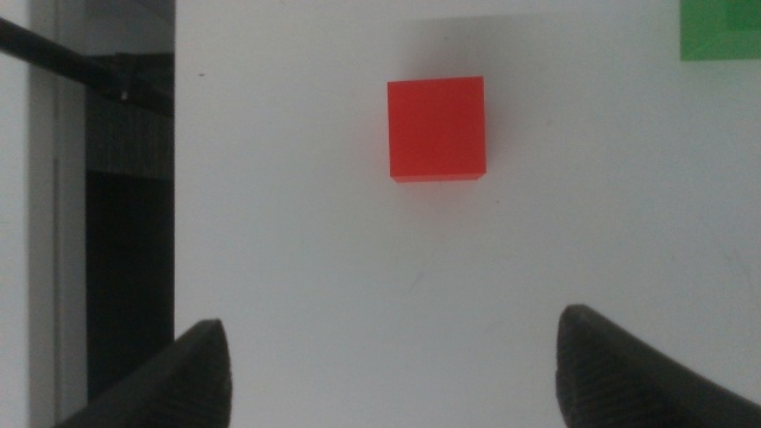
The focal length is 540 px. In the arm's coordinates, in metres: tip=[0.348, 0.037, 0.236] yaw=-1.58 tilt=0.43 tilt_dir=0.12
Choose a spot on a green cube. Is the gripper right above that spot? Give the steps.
Green cube: pixel (719, 30)
Going straight down, the gripper lands at: (411, 286)
Error right in the picture: about 0.161 m
Error up in the picture: about 0.127 m
Picture right, in the arm's axes = (cos(yaw), sin(yaw)) = (cos(-1.58), sin(-1.58)) = (-0.009, -1.000)
Picture up, in the arm's axes = (-sin(yaw), cos(yaw)) = (1.000, -0.009)
Move = error right * picture right + error up * picture up = 0.161 * (-0.009, -1.000) + 0.127 * (1.000, -0.009) = (0.126, -0.162) m
New position = tip + move = (0.348, 0.037) + (0.126, -0.162) = (0.474, -0.125) m
Length of the move = sqrt(0.126^2 + (-0.162)^2) = 0.205 m
Lined up (within 0.02 m)? 0.205 >= 0.02, so no
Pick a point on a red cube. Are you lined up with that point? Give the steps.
Red cube: pixel (439, 128)
Going straight down, the gripper lands at: (411, 286)
Error right in the picture: about 0.017 m
Error up in the picture: about 0.083 m
Picture right, in the arm's axes = (cos(yaw), sin(yaw)) = (cos(-1.58), sin(-1.58)) = (-0.009, -1.000)
Picture up, in the arm's axes = (-sin(yaw), cos(yaw)) = (1.000, -0.009)
Move = error right * picture right + error up * picture up = 0.017 * (-0.009, -1.000) + 0.083 * (1.000, -0.009) = (0.083, -0.018) m
New position = tip + move = (0.348, 0.037) + (0.083, -0.018) = (0.431, 0.019) m
Length of the move = sqrt(0.083^2 + (-0.018)^2) = 0.085 m
Lined up (within 0.02 m)? 0.085 >= 0.02, so no
